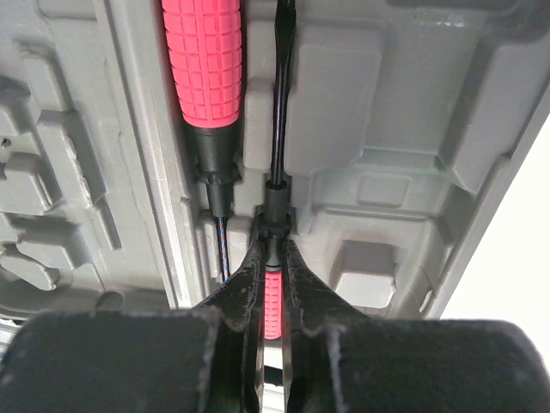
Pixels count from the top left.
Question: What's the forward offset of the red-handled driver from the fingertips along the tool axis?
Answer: approx. 0.8 cm

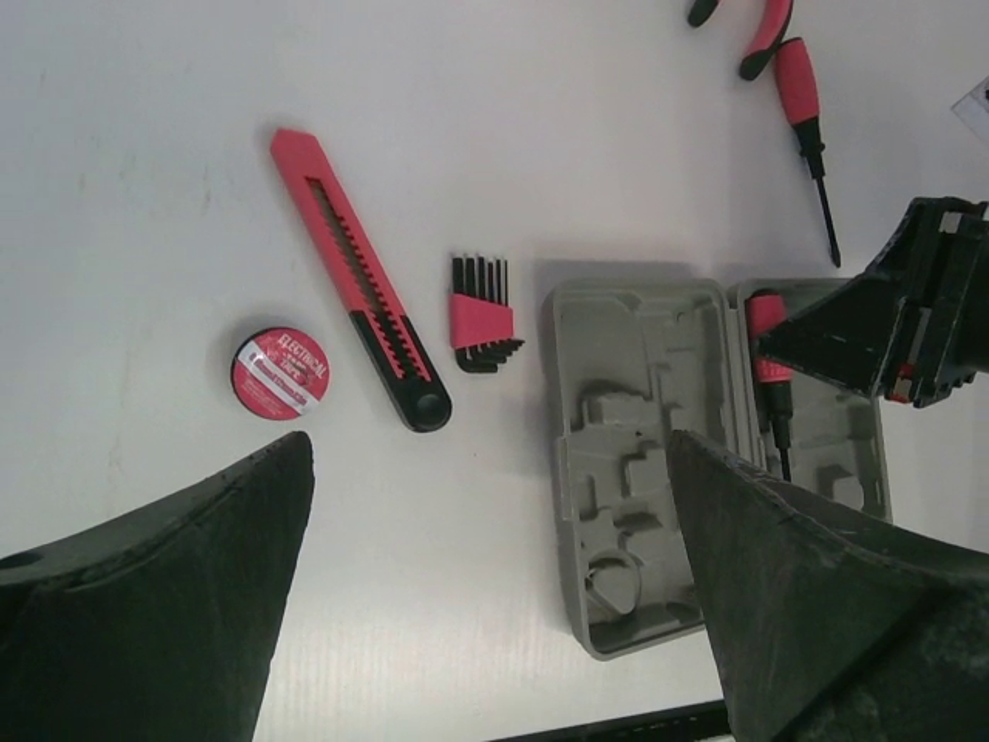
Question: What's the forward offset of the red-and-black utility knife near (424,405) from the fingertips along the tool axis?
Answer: approx. 9.4 cm

